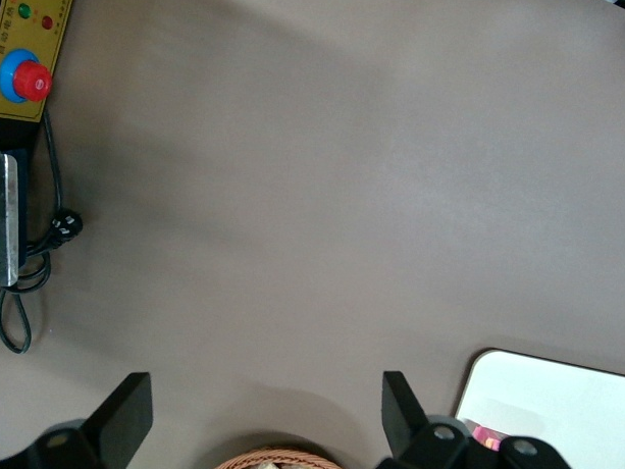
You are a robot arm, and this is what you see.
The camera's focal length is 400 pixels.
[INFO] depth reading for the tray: 55.7 cm
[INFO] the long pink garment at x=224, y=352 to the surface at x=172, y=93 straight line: no long pink garment in this image
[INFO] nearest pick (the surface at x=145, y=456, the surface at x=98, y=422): the surface at x=98, y=422
